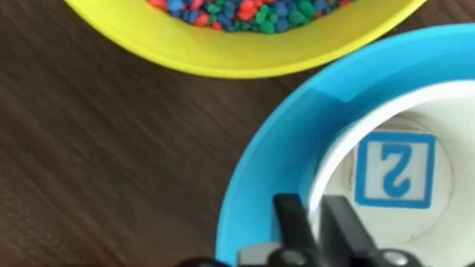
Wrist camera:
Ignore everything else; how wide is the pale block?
About 33 mm.
